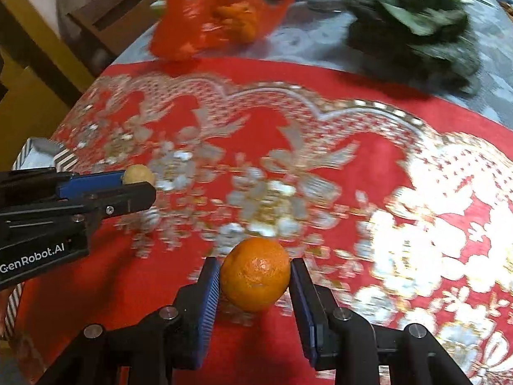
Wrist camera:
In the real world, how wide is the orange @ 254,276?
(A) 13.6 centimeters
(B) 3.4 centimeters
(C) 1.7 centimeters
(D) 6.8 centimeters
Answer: B
